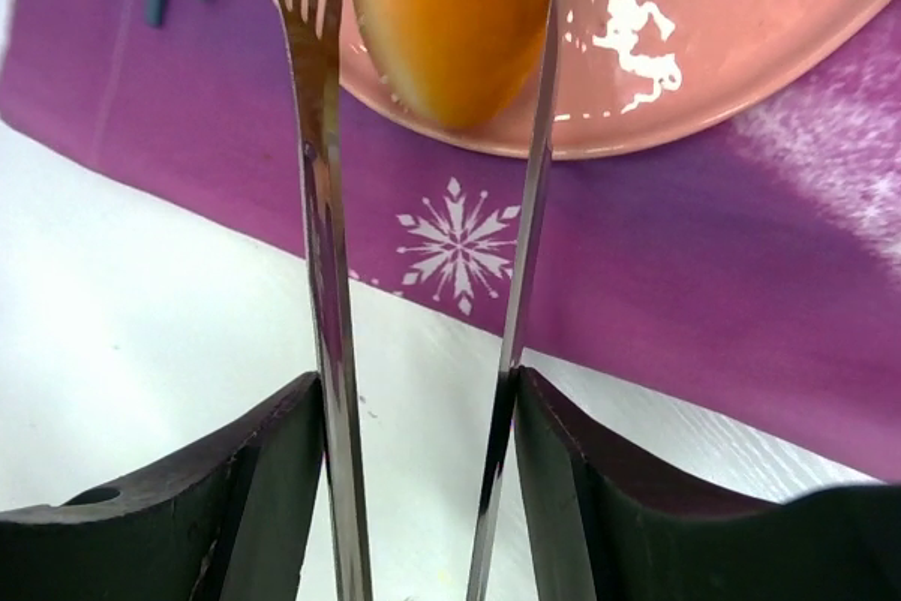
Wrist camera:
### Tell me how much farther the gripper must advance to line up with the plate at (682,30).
approx. 7.6 centimeters

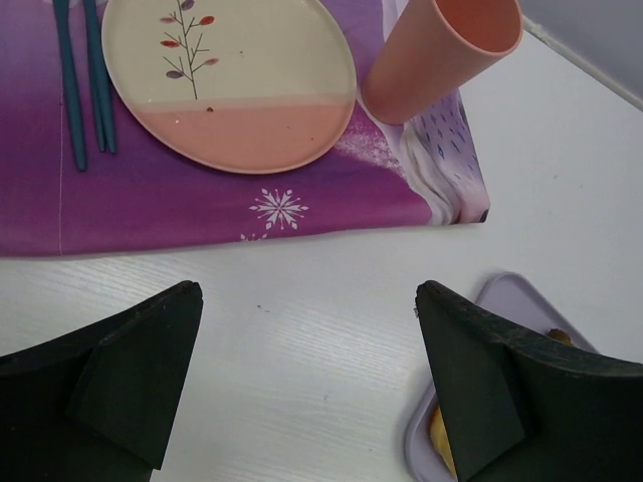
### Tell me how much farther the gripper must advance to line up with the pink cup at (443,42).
approx. 20.2 centimeters

